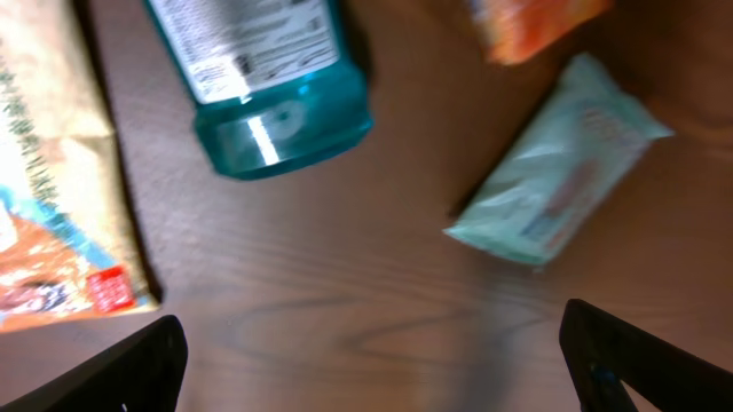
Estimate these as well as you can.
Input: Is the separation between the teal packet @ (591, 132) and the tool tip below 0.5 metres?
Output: yes
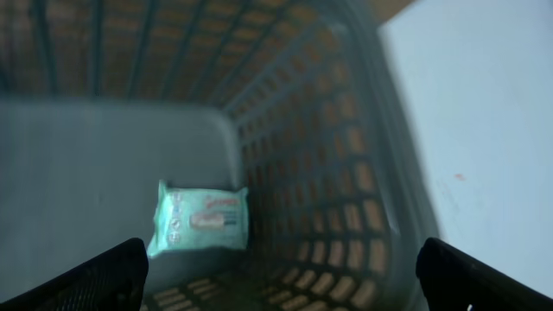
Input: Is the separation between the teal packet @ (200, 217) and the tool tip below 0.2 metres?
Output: no
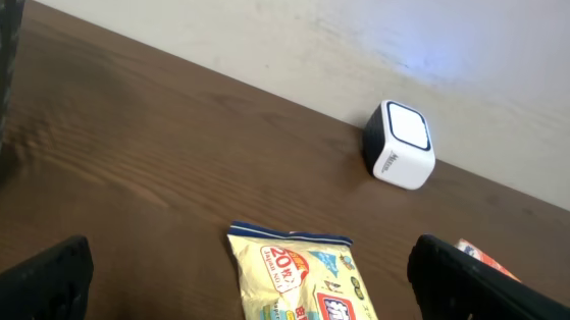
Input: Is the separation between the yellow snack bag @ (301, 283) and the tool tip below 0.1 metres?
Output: no
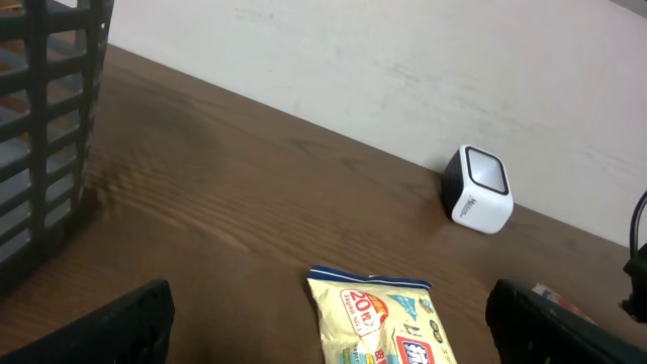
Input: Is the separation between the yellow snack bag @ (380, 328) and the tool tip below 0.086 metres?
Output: no
